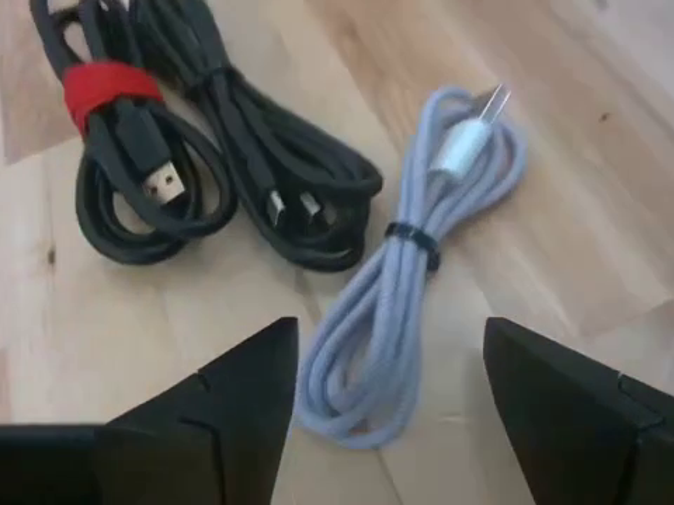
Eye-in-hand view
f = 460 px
the red strap at pixel 100,82 from gripper fingertips (cm): 12.4
